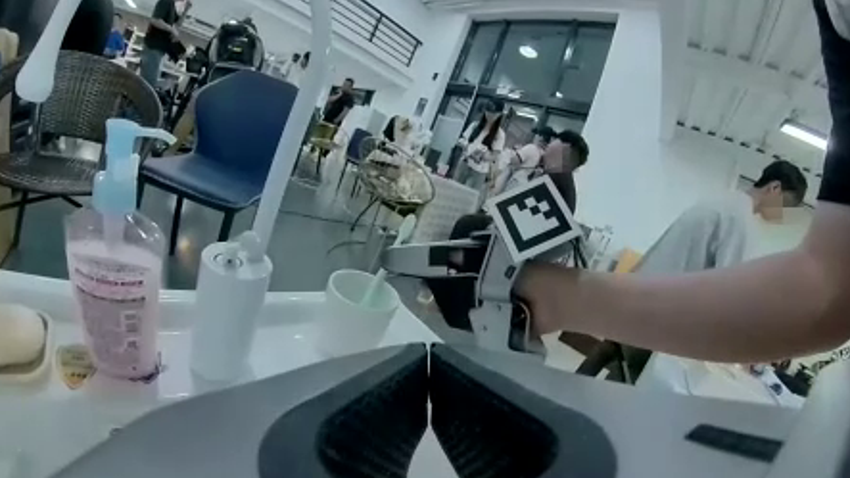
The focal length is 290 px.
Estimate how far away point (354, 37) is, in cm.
553.4
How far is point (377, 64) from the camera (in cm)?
599.4
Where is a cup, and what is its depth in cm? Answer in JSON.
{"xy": [354, 323], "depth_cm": 27.8}
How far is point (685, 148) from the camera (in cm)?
312.6
